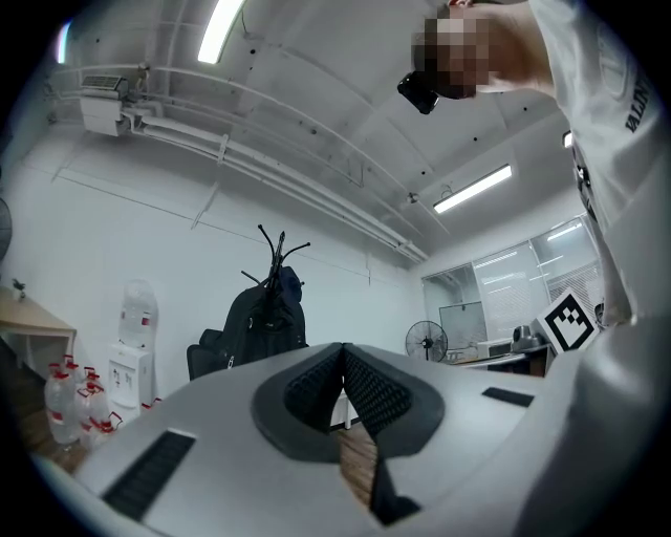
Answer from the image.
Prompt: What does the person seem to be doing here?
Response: Handling or setting up a gripper

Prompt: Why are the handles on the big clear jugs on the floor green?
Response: The handles on those jugs are actually red, not green.

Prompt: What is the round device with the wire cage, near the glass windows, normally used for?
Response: It is a fan, normally used to blow air and keep people cool.

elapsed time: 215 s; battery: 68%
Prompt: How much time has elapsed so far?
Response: 215 seconds have elapsed.

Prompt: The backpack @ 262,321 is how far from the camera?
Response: Somewhere near 53 centimeters.

